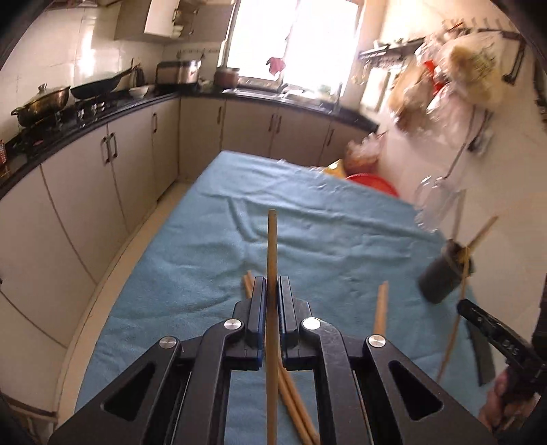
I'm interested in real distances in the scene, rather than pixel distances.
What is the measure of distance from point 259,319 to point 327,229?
0.33m

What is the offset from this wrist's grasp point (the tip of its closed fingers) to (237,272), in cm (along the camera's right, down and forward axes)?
(-4.6, 2.4, 14.3)

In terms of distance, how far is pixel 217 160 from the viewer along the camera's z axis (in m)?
0.50

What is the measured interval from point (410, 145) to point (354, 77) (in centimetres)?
100.7

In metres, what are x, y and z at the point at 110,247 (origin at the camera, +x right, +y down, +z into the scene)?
(-0.859, 0.104, 0.873)

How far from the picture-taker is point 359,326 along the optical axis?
24.4 centimetres

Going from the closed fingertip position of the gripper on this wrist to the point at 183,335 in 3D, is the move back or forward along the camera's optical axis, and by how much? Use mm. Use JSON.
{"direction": "forward", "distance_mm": 60}

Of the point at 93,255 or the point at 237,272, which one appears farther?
the point at 93,255

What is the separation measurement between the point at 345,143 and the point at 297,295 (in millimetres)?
1370

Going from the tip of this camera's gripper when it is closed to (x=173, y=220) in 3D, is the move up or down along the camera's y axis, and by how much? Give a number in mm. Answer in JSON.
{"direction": "up", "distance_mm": 47}

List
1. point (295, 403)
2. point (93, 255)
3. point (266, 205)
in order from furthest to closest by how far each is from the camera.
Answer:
point (93, 255) → point (266, 205) → point (295, 403)

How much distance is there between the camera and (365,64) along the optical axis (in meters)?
1.24

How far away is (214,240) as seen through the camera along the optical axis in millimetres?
307

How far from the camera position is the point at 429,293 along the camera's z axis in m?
0.29

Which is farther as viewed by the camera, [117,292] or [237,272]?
[117,292]

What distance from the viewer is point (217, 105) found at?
124.7 centimetres

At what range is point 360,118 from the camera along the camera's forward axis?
141.5 centimetres

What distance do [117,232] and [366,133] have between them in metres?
1.70

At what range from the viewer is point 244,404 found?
150 millimetres

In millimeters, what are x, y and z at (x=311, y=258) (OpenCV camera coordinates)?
(62, 47, 321)

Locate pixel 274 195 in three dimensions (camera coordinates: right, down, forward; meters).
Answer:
(0.005, -0.066, 0.433)

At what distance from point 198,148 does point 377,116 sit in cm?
137.7

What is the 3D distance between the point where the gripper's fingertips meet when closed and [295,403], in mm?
146

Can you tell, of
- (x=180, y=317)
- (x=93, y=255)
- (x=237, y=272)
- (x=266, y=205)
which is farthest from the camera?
(x=93, y=255)

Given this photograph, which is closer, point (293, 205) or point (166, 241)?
point (166, 241)

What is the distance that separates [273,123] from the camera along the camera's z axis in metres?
1.32

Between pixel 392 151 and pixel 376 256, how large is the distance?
3.242ft
